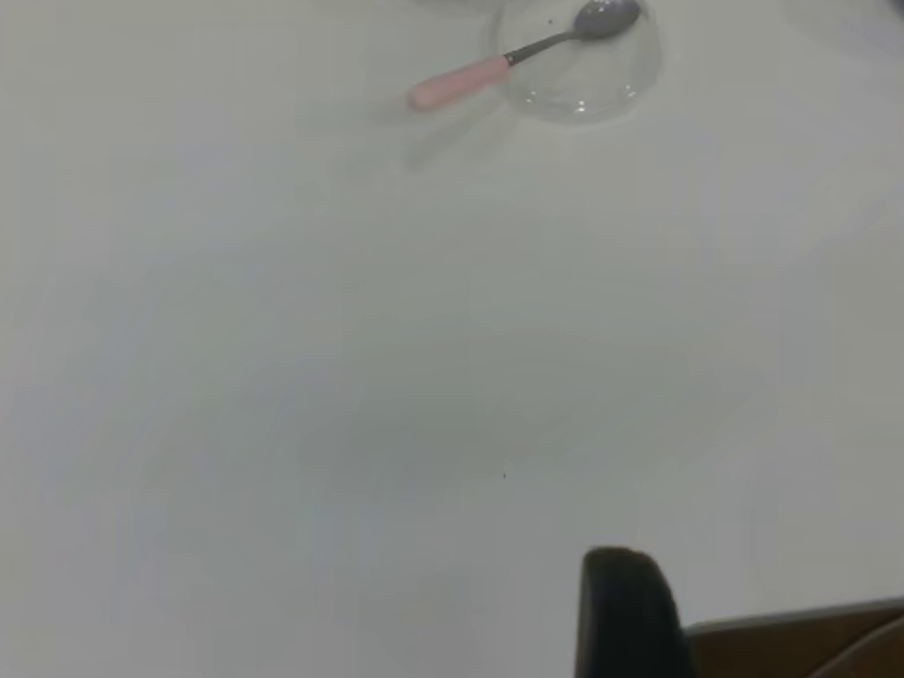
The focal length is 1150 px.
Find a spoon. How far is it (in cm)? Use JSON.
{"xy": [611, 12], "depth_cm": 59.6}
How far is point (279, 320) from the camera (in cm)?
53.0
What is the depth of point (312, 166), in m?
0.565
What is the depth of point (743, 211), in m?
0.544
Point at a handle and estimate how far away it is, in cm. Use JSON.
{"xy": [465, 81], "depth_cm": 58.1}
